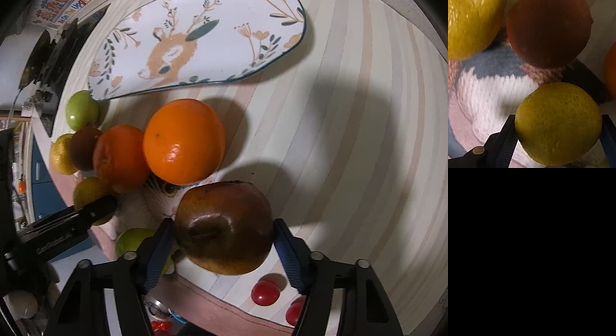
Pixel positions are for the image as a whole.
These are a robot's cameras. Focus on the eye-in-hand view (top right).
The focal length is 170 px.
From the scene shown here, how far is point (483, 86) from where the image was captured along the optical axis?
12.5 cm

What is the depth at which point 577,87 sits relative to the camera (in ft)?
0.327

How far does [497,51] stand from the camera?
12.1cm

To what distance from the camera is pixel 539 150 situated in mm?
90

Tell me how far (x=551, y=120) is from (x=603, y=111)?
5.6 centimetres

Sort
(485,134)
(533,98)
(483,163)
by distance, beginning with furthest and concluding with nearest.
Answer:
(485,134) → (533,98) → (483,163)

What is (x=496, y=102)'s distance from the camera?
0.413 ft

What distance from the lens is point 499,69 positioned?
0.122 metres

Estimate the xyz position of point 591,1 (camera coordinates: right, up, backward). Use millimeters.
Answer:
(44, 63, -110)

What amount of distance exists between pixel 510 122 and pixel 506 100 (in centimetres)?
2.3

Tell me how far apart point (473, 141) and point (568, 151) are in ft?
0.279

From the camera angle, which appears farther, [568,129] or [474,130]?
[474,130]

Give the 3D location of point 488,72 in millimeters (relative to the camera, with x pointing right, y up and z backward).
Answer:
(-33, 8, -123)

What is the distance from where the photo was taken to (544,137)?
0.289ft

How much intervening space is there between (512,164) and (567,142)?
0.229 feet

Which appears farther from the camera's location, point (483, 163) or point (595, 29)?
point (595, 29)

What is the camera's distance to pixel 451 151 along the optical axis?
0.136 m
